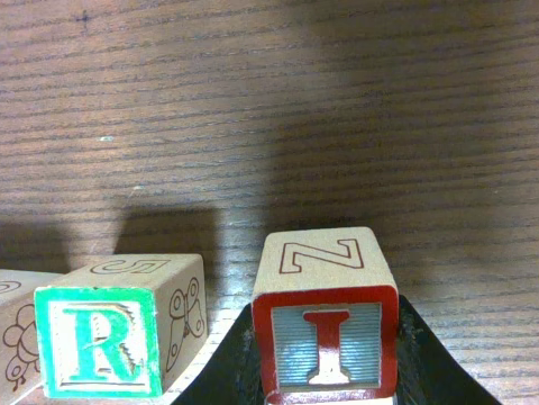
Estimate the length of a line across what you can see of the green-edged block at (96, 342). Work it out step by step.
Real span: about 2.9 cm
Edge pixels: (38, 342), (157, 342)
Span in pixels = 157 - 38 = 119 px
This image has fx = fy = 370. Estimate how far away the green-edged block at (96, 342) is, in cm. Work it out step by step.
Distance from the camera = focal length * real span / span in pixels = 370 * 2.9 / 119 = 9.0 cm
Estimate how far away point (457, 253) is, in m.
0.11
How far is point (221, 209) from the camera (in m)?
0.11
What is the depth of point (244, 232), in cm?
11.1
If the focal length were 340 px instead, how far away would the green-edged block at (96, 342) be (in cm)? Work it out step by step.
Distance from the camera = focal length * real span / span in pixels = 340 * 2.9 / 119 = 8.3 cm
